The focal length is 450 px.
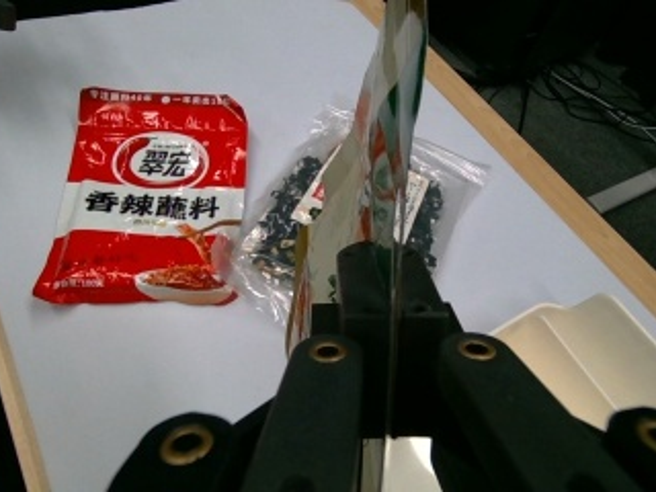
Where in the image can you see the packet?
(386, 154)

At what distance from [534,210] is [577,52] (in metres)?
1.849

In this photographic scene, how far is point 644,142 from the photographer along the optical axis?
1707mm

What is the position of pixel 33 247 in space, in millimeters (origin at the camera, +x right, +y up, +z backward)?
(-239, -1, -366)

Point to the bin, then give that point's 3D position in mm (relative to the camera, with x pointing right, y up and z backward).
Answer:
[599, 359], at (200, -84, -322)

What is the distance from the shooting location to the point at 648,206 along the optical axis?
59.58 inches

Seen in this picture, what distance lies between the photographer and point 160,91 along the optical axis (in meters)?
0.481

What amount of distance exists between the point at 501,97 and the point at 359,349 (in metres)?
1.855

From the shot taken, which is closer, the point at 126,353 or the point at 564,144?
the point at 126,353

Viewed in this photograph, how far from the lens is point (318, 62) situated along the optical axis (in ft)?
1.817

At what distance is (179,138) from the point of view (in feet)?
1.415

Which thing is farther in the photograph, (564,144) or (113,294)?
(564,144)

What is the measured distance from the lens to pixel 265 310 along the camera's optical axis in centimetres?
36.7

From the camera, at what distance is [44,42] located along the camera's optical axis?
0.491 meters

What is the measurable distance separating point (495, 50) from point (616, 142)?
1.915 feet

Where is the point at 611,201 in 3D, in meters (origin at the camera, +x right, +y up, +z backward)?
(0.950, 0.147, -1.462)

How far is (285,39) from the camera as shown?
22.28 inches

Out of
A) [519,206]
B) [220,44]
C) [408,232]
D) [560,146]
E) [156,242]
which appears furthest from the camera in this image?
[560,146]

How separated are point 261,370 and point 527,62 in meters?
1.730
